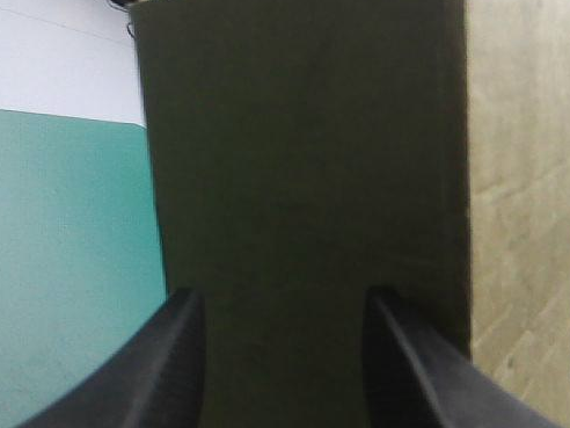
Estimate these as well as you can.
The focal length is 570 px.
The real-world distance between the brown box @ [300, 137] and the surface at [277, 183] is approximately 0.5 inches.
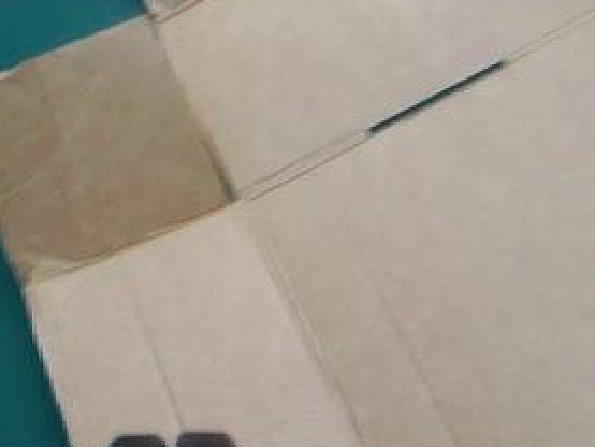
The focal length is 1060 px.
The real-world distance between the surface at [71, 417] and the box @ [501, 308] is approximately 6.7 inches.
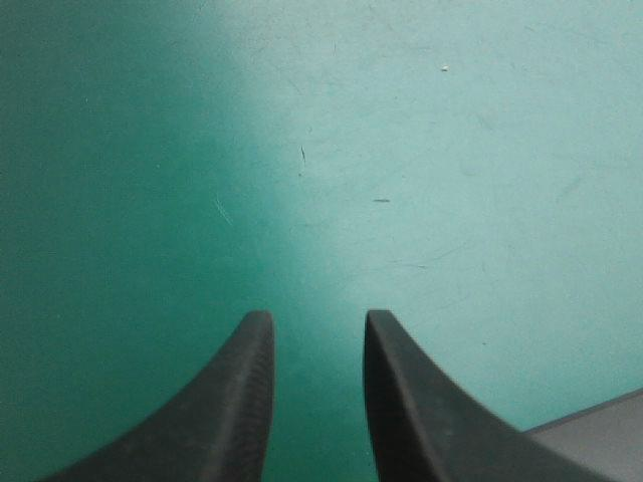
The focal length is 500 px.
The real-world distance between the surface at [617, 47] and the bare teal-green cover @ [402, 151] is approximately 5.2 inches.
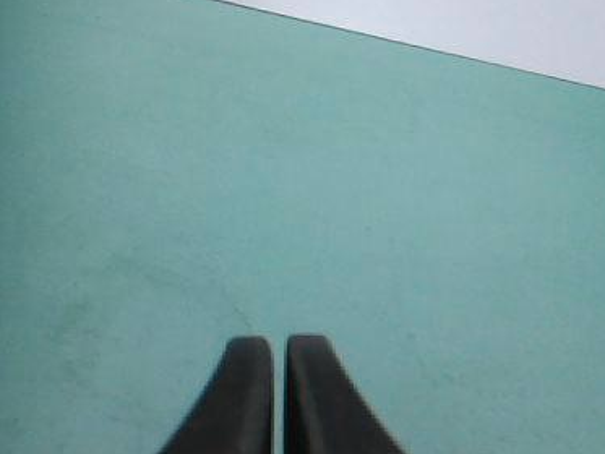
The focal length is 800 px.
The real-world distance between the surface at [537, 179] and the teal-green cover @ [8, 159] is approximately 13.8 inches.
